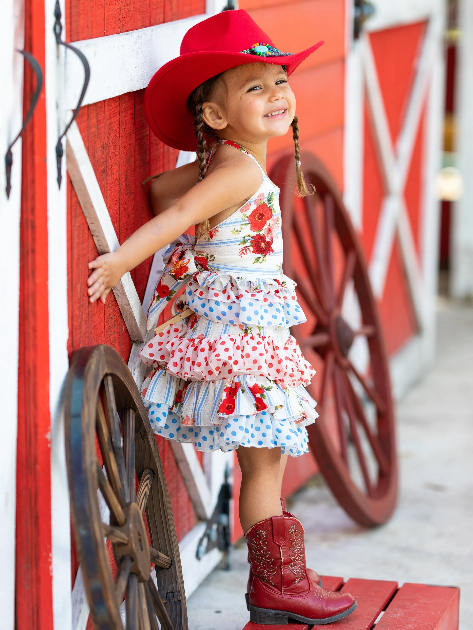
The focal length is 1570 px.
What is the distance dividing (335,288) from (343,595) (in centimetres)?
348

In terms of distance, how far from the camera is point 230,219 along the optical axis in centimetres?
398

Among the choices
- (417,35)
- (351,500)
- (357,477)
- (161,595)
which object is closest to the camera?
(161,595)

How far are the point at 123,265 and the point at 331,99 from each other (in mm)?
3768

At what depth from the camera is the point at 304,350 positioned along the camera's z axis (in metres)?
5.99

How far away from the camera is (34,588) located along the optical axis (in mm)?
3354

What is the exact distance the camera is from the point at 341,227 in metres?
6.95

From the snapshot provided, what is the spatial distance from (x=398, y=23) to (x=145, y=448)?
5314mm

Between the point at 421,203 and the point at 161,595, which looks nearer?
the point at 161,595

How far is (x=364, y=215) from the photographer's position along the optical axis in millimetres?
8697

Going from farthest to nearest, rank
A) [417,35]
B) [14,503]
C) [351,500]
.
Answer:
[417,35] > [351,500] > [14,503]

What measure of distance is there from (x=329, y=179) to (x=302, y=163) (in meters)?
0.50

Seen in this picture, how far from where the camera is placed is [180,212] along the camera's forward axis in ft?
12.1

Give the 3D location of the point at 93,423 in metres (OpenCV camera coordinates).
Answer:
(-0.29, 0.22, 3.18)

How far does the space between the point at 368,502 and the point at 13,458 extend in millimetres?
3210

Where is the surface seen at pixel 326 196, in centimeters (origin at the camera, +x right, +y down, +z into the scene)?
(38, -51, 665)

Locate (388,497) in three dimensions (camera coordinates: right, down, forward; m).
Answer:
(0.64, 0.77, 6.62)

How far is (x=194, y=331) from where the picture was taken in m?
4.03

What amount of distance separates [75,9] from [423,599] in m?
2.12

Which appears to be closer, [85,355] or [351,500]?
[85,355]

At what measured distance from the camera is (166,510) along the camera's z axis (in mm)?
4195

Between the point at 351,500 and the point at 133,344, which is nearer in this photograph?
the point at 133,344

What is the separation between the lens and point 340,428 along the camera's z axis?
6.55 m
